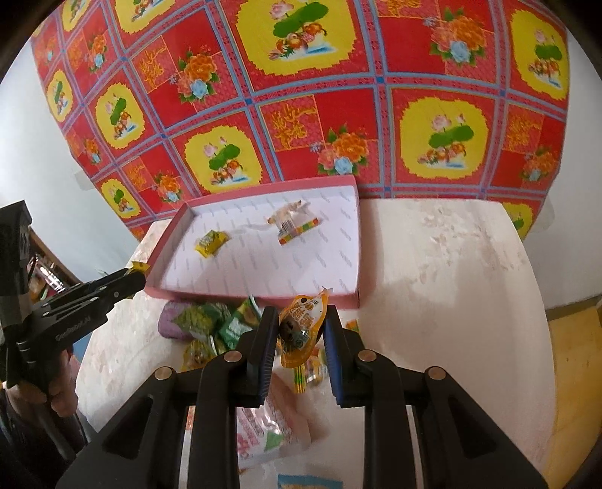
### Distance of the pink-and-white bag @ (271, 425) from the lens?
126 millimeters.

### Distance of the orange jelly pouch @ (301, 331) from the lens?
109 millimeters.

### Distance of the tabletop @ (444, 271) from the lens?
198 millimeters.

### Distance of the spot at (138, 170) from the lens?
314 millimeters.

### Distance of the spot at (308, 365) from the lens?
160 millimeters.

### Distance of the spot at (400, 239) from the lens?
239 millimeters.

